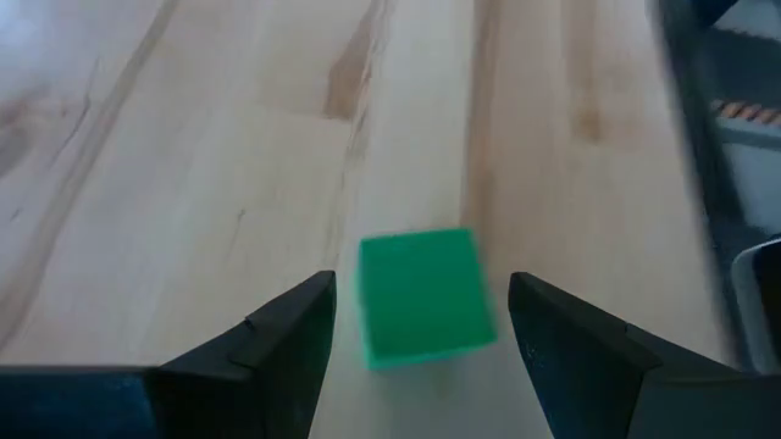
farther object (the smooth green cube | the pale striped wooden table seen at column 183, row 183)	The pale striped wooden table
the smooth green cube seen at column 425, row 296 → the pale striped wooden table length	9.3cm
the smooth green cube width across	3.3cm
